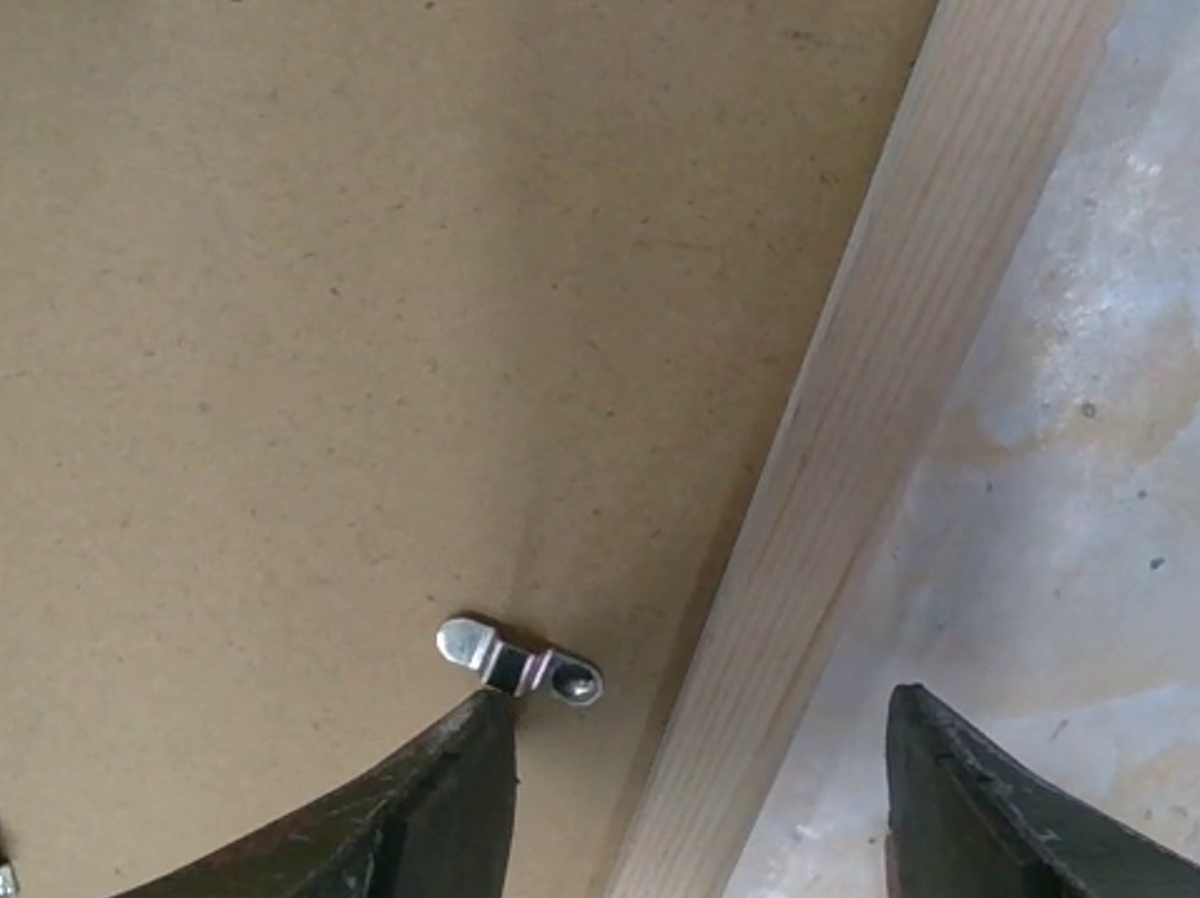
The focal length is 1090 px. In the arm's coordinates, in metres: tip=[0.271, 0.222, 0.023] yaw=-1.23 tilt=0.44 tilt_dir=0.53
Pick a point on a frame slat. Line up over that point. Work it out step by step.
Frame slat: at (872, 375)
Spot straight below the gripper: (700, 706)
Gap right in the picture ≈ 0.019 m
Gap up in the picture ≈ 0.048 m
Picture right, in the arm's axes = (cos(yaw), sin(yaw)) = (cos(-1.23), sin(-1.23)) = (0.334, -0.942)
Picture up, in the arm's axes = (-sin(yaw), cos(yaw)) = (0.942, 0.334)
Move = gap right × picture right + gap up × picture up = 0.019 × (0.334, -0.942) + 0.048 × (0.942, 0.334) = (0.052, -0.002) m
Target = tip + move = (0.271, 0.222) + (0.052, -0.002) = (0.323, 0.220) m
Distance to move = √(0.052² + (-0.002)²) = 0.052 m
Lined up to begin with (within 0.02 m)? 0.052 ≥ 0.02, so no
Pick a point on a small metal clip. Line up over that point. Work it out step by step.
Small metal clip: at (520, 663)
Spot straight below the gripper: (700, 706)
Gap right in the picture ≈ -0.025 m
Gap up in the picture ≈ 0.006 m
Picture right, in the arm's axes = (cos(yaw), sin(yaw)) = (cos(-1.23), sin(-1.23)) = (0.334, -0.942)
Picture up, in the arm's axes = (-sin(yaw), cos(yaw)) = (0.942, 0.334)
Move = gap right × picture right + gap up × picture up = -0.025 × (0.334, -0.942) + 0.006 × (0.942, 0.334) = (-0.003, 0.026) m
Target = tip + move = (0.271, 0.222) + (-0.003, 0.026) = (0.268, 0.248) m
Distance to move = √((-0.003)² + 0.026²) = 0.026 m
Lined up to begin with (within 0.02 m)? 0.026 ≥ 0.02, so no
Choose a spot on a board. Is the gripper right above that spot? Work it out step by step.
Board: at (166, 277)
Spot straight below the gripper: (700, 706)
Gap right in the picture ≈ -0.062 m
Gap up in the picture ≈ 0.057 m
Picture right, in the arm's axes = (cos(yaw), sin(yaw)) = (cos(-1.23), sin(-1.23)) = (0.334, -0.942)
Picture up, in the arm's axes = (-sin(yaw), cos(yaw)) = (0.942, 0.334)
Move = gap right × picture right + gap up × picture up = -0.062 × (0.334, -0.942) + 0.057 × (0.942, 0.334) = (0.033, 0.077) m
Target = tip + move = (0.271, 0.222) + (0.033, 0.077) = (0.304, 0.299) m
Distance to move = √(0.033² + 0.077²) = 0.084 m
Lined up (within 0.02 m)? 0.084 ≥ 0.02, so no
